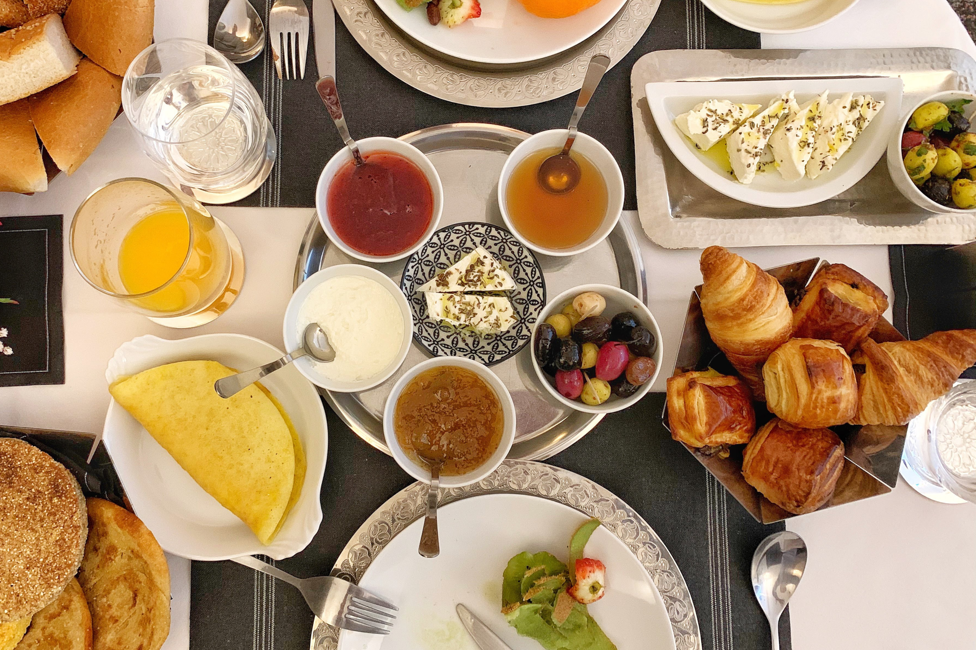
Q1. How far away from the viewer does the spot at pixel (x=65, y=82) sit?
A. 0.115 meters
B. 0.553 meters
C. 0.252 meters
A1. B

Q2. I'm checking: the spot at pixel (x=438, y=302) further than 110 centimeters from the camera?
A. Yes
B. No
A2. B

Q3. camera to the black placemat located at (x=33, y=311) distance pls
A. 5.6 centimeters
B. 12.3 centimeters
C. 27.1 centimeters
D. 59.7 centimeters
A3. D

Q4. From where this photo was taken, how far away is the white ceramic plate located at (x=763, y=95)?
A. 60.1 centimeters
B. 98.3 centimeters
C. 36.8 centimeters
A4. A

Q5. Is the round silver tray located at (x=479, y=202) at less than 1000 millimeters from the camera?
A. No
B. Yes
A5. B

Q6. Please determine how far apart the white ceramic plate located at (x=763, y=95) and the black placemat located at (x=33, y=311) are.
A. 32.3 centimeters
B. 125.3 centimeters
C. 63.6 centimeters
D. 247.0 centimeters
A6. C

